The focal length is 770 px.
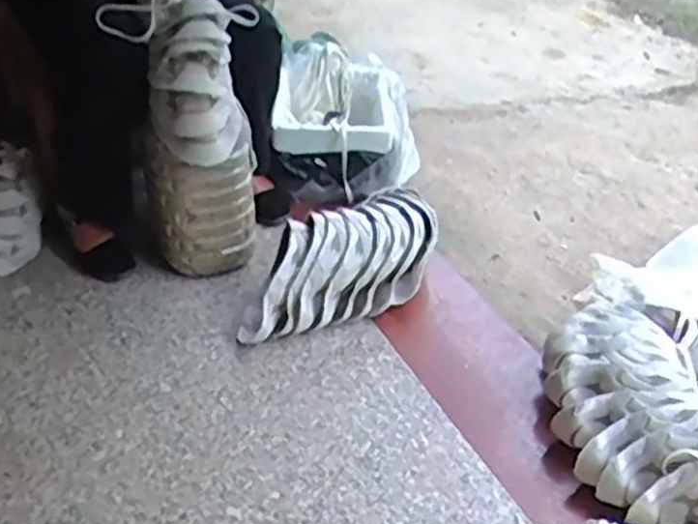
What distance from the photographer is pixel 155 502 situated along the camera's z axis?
103.3 cm

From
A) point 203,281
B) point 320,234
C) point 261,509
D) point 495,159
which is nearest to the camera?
point 261,509

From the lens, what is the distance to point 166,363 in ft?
4.103

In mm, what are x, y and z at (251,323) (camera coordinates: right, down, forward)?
(-169, 107, 1332)

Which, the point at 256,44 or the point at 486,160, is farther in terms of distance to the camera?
the point at 486,160

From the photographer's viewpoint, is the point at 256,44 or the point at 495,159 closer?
the point at 256,44

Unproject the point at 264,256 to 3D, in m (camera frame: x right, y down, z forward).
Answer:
(-0.167, -0.010, 1.512)

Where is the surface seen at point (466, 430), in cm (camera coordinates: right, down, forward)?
(17.3, 24.9, 113.6)

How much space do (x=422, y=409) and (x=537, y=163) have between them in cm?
107.8

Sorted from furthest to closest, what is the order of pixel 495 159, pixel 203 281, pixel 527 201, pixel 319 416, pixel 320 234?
pixel 495 159 > pixel 527 201 > pixel 203 281 > pixel 320 234 > pixel 319 416

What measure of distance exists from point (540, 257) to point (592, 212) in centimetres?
32.3

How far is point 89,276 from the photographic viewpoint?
145.1 cm

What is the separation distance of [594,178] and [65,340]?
138.7 cm

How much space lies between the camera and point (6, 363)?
49.16 inches

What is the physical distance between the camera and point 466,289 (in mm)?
1410

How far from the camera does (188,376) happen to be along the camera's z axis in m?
1.226

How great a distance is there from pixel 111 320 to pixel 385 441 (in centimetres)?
54.6

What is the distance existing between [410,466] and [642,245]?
3.212 ft

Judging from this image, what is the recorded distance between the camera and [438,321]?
1324mm

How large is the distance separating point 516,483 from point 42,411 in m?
0.714

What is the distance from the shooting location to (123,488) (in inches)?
41.30

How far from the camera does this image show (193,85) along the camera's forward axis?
1254 mm

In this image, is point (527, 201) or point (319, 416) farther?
point (527, 201)
